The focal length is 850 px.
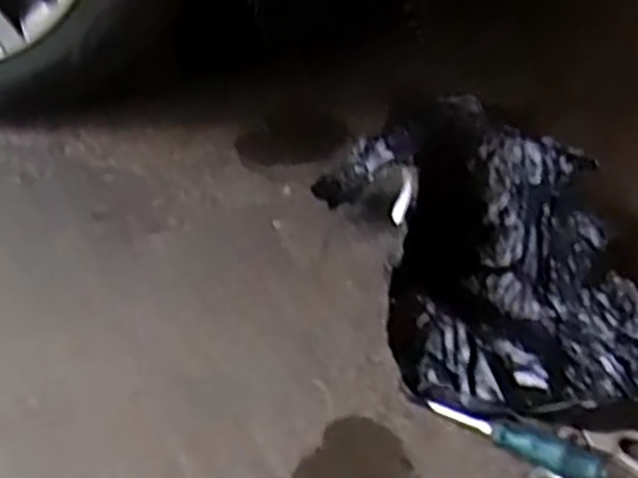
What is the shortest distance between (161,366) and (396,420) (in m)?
0.219

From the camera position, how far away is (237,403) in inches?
29.95

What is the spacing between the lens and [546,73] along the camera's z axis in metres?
1.309

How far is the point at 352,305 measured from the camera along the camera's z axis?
0.858 m

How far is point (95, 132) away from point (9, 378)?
387 mm

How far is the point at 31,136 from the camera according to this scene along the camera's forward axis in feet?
3.346

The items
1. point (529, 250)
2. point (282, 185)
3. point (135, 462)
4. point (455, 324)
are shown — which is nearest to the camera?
point (135, 462)

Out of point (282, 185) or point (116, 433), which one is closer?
point (116, 433)

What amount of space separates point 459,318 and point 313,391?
15.6 centimetres

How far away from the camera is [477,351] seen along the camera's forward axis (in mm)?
797

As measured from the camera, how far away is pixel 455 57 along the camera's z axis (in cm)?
116.9

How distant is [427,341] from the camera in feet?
2.652

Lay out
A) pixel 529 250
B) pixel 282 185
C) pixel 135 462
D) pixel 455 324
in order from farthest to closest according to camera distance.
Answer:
pixel 282 185 > pixel 529 250 > pixel 455 324 > pixel 135 462

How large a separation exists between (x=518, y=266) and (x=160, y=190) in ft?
1.317

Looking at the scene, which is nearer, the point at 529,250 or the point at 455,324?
the point at 455,324

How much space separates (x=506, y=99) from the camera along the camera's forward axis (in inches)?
46.47

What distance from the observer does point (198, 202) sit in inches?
37.64

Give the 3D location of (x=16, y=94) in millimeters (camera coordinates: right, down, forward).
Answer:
(-349, -167, 978)

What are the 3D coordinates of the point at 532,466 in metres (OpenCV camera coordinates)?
(0.183, 0.195, 0.734)

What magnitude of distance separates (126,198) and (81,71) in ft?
0.527

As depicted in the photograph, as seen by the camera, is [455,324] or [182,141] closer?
[455,324]

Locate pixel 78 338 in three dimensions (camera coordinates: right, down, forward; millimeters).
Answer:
(-224, 93, 791)
